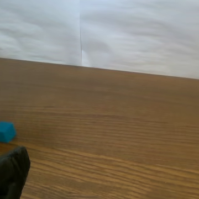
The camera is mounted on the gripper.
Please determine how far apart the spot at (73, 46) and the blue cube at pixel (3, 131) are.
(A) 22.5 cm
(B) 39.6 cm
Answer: B
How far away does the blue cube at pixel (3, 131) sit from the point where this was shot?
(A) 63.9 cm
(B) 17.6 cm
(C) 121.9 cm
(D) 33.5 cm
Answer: D
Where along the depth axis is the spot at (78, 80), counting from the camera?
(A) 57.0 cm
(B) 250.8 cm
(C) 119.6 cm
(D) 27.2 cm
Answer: A
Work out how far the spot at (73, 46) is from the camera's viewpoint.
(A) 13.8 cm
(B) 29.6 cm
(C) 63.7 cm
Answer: C
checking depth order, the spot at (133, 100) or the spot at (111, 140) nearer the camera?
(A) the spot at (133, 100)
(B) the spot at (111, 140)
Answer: B
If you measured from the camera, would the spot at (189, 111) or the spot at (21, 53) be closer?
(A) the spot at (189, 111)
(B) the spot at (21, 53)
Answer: A
